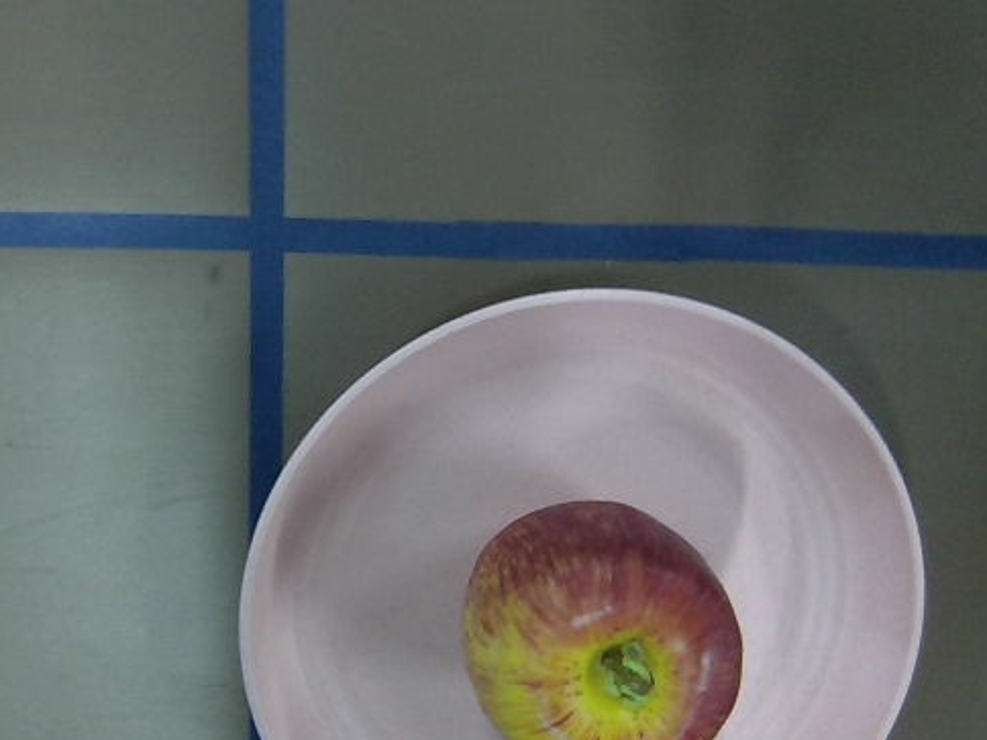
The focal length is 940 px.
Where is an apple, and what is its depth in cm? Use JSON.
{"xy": [600, 624], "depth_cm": 22.5}
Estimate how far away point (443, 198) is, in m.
0.271
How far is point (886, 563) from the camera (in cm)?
27.5
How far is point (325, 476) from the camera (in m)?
0.272
